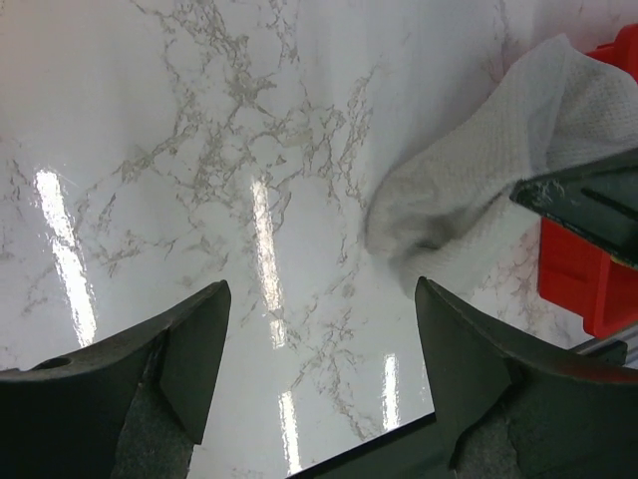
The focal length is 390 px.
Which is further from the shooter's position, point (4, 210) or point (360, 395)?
point (360, 395)

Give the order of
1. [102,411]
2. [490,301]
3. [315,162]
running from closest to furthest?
[102,411] → [315,162] → [490,301]

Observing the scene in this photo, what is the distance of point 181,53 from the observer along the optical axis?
24.3cm

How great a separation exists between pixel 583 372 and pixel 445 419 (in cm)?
5.7

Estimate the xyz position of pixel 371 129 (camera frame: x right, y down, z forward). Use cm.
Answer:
(3.7, -9.0, 31.4)

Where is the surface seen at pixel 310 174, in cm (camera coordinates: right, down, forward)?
(-1.1, -5.1, 30.0)

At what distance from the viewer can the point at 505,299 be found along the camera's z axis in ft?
1.435

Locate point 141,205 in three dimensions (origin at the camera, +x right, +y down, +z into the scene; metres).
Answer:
(-0.119, -0.023, 0.253)

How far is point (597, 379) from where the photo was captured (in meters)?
0.059

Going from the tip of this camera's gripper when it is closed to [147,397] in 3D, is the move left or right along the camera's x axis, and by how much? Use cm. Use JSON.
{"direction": "left", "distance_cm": 3.5}

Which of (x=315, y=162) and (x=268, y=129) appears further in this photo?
(x=315, y=162)

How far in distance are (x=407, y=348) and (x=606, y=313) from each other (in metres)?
0.222

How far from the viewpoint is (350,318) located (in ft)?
1.139

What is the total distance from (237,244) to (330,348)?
12.9 centimetres

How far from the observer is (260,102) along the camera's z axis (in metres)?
0.272

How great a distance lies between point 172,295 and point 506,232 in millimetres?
240

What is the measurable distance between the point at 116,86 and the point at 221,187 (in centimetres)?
8.7

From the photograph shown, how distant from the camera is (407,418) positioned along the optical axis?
1.342 ft

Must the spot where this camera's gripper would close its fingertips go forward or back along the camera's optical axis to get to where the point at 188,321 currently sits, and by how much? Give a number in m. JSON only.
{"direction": "back", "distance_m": 0.044}

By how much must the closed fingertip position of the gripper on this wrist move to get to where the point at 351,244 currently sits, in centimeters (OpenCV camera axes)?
(2.4, -1.5, 18.1)

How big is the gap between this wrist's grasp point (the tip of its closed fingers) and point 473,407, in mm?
71

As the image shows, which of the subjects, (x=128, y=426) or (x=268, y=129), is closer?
(x=128, y=426)

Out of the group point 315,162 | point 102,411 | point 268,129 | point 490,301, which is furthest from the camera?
point 490,301

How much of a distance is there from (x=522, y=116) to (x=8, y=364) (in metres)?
0.372

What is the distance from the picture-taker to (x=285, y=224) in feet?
0.984

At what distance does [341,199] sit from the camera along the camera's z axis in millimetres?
317

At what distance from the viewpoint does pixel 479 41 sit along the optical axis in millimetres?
343
